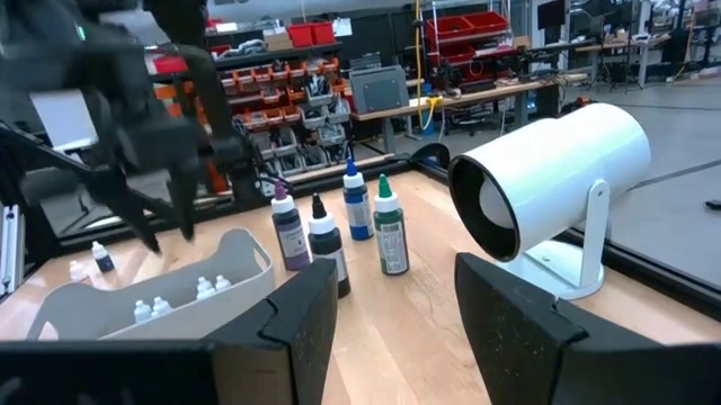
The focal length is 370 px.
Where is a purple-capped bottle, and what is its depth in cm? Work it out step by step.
Pixel: (286, 217)
Edge pixels: (275, 228), (301, 222)
Apparent span = sqrt((301 - 275)**2 + (228 - 222)**2) = 27 px
True span ~ 3.4 cm
Distance from the camera = focal length * true span / apparent span = 370 * 3.4 / 27 = 46.6 cm
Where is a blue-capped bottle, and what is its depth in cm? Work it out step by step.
Pixel: (356, 198)
Edge pixels: (348, 159), (364, 238)
Apparent span = sqrt((364 - 348)**2 + (238 - 159)**2) = 81 px
True span ~ 11.6 cm
Distance from the camera = focal length * true span / apparent span = 370 * 11.6 / 81 = 53.0 cm
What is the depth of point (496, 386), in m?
0.081
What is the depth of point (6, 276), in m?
0.532
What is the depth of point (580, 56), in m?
4.204
